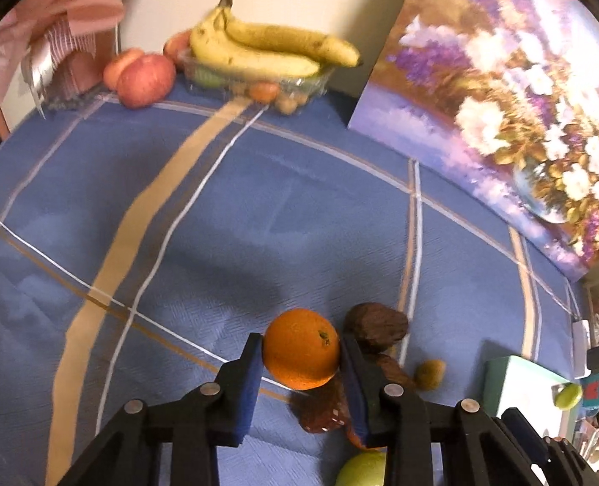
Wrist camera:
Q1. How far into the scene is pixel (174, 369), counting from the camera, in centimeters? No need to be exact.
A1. Approximately 14 centimeters.

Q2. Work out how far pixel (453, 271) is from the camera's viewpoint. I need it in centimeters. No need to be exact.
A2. Approximately 23 centimeters.

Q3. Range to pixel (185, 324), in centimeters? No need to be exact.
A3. Approximately 15 centimeters.

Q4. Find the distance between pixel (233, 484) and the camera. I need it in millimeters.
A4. Approximately 108 millimeters.

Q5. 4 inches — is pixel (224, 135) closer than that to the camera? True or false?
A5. False.

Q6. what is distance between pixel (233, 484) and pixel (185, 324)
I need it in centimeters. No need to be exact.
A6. Approximately 12 centimeters.

